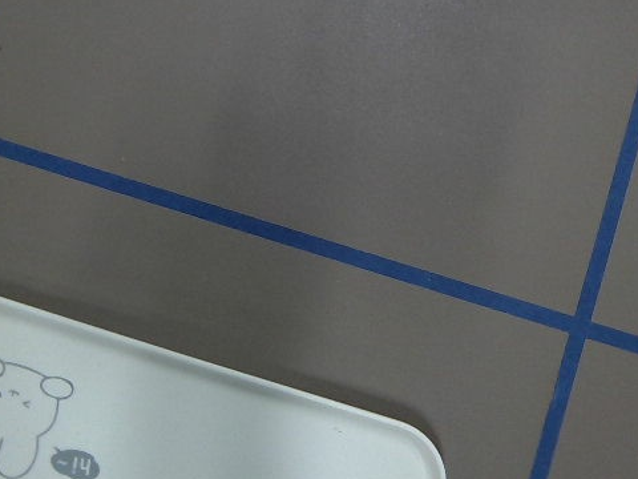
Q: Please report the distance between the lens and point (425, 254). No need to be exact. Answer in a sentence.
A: The depth of point (425, 254) is 37cm.
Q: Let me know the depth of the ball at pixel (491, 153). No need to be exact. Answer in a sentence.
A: I can't answer that: there isn't a ball in the photo.
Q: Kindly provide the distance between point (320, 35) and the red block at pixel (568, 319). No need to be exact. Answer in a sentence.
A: No red block in view, so I can't say.
